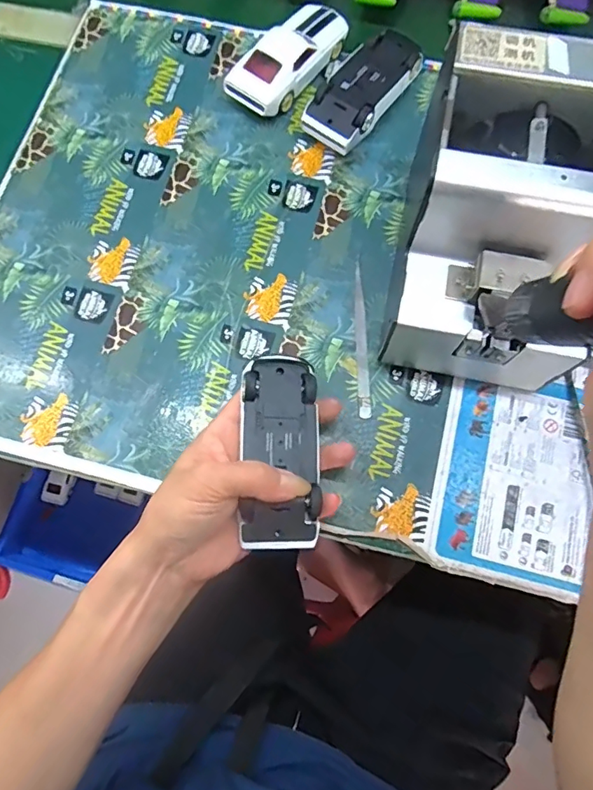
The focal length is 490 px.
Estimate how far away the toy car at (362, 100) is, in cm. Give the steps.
Edges: (406, 36), (319, 141)
Physical size ≈ 12.3 cm
Size in the image = √((406 − 319)² + (141 − 36)²) = 136 px
Depth = focal length × physical size ÷ size in the image = 490 × 12.3 ÷ 136 = 44.3 cm
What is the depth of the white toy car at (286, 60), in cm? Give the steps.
Edges: (333, 8), (244, 107)
Physical size ≈ 12.3 cm
Size in the image = √((333 − 244)² + (107 − 8)²) = 133 px
Depth = focal length × physical size ÷ size in the image = 490 × 12.3 ÷ 133 = 45.3 cm
